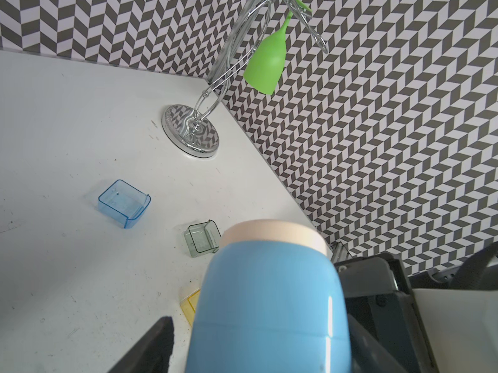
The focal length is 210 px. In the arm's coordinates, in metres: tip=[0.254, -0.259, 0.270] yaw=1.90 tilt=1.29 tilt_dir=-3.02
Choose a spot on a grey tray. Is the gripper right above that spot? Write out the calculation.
Grey tray: at (202, 238)
Where the gripper would land: (244, 319)
Offset right in the picture ≈ 0.083 m (as if seen from straight overhead; perspective puts the point's pixel left of the landing spot)
Offset up in the picture ≈ 0.205 m
Picture right, in the arm's axes = (cos(yaw), sin(yaw)) = (cos(1.90), sin(1.90)) = (-0.323, 0.946)
Picture up, in the arm's axes = (-sin(yaw), cos(yaw)) = (-0.946, -0.323)
Move = offset right × picture right + offset up × picture up = 0.083 × (-0.323, 0.946) + 0.205 × (-0.946, -0.323) = (-0.221, 0.012) m
Goal = tip + move = (0.254, -0.259) + (-0.221, 0.012) = (0.033, -0.247) m
Distance to move = √((-0.221)² + 0.012²) = 0.221 m
Lined up (within 0.02 m)? 0.221 ≥ 0.02, so no
